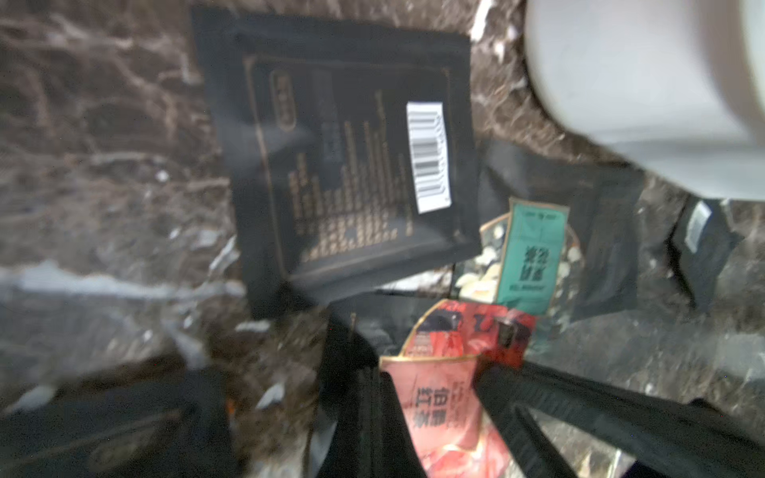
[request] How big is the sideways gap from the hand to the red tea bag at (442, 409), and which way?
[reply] Around 25 mm to the right.
